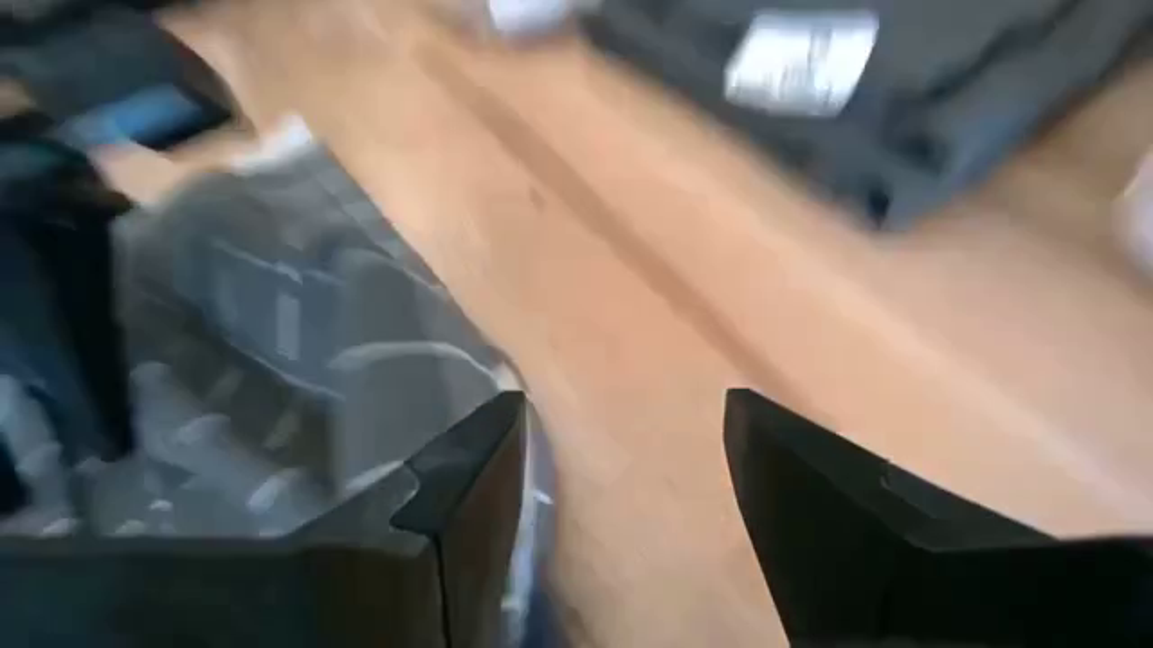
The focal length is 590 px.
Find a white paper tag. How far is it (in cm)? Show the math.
Pixel: (795, 71)
Endpoints: (728, 63), (865, 63)
Span in the image = 865 - 728 = 137 px
Physical span ≈ 5.5 cm
Depth = focal length × physical span / span in the image = 590 × 5.5 / 137 = 23.7 cm
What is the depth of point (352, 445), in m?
0.179
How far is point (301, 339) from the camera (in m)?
0.202
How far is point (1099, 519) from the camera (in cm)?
15.0
